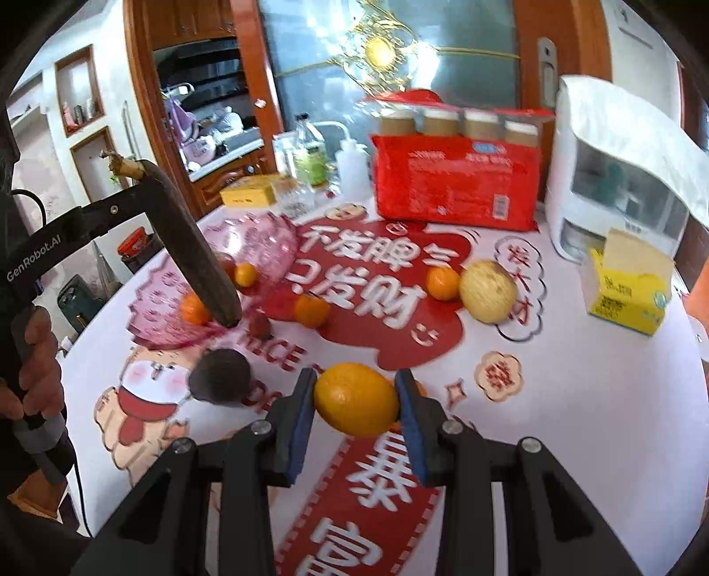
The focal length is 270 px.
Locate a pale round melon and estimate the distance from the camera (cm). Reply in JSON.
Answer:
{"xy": [488, 290], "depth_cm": 25.0}

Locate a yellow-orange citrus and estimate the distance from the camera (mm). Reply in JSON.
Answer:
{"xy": [356, 400], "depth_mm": 100}

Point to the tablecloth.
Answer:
[576, 421]

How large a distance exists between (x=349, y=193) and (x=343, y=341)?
1.222 feet

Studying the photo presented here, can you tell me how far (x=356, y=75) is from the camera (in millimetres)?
452

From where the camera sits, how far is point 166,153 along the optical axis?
910 millimetres

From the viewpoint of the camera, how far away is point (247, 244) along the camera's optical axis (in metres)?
0.412

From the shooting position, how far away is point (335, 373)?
109 millimetres

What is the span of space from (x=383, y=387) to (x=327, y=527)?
0.521 ft

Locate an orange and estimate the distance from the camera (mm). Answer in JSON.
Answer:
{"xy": [311, 310], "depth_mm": 295}

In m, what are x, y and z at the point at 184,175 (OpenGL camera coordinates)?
(-0.859, 0.653, -1.047)

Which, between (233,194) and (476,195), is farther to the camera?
(233,194)

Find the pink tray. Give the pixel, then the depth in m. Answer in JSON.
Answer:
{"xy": [248, 242], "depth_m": 0.411}

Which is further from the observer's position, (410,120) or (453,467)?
(410,120)

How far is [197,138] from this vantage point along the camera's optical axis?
4.024ft

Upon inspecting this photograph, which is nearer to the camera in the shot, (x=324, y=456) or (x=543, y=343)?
(x=324, y=456)

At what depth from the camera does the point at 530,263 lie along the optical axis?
34.2 centimetres

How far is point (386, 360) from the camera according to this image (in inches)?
10.65

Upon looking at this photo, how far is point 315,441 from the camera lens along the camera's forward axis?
21.9cm

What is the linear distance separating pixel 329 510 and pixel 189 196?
57.30 inches

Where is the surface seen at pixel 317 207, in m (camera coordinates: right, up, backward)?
(-0.080, 0.209, -0.548)

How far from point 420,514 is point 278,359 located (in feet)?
0.701

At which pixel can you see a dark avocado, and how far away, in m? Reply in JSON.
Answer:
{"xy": [220, 375], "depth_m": 0.227}
